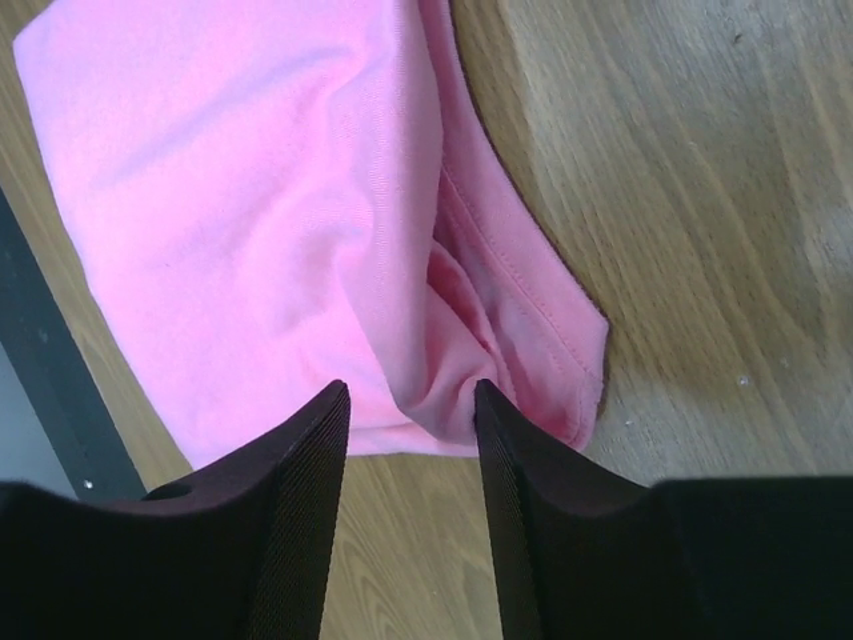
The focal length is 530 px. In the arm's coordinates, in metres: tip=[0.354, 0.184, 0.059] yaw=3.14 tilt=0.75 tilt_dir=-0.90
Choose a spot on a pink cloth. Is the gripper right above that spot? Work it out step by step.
Pink cloth: pixel (291, 210)
Where the gripper would land: (412, 390)
Offset right in the picture ≈ -0.046 m
Offset up in the picture ≈ 0.048 m
Picture right, in the arm's axes = (cos(yaw), sin(yaw)) = (cos(3.14), sin(3.14)) = (-1.000, 0.002)
Picture up, in the arm's axes = (-sin(yaw), cos(yaw)) = (-0.002, -1.000)
Move = offset right · picture right + offset up · picture up = -0.046 · (-1.000, 0.002) + 0.048 · (-0.002, -1.000) = (0.046, -0.048) m
New position = tip + move = (0.354, 0.184) + (0.046, -0.048) = (0.400, 0.136) m
Distance to move = √(0.046² + (-0.048)²) = 0.066 m
Lined up (within 0.02 m)? 0.066 ≥ 0.02, so no
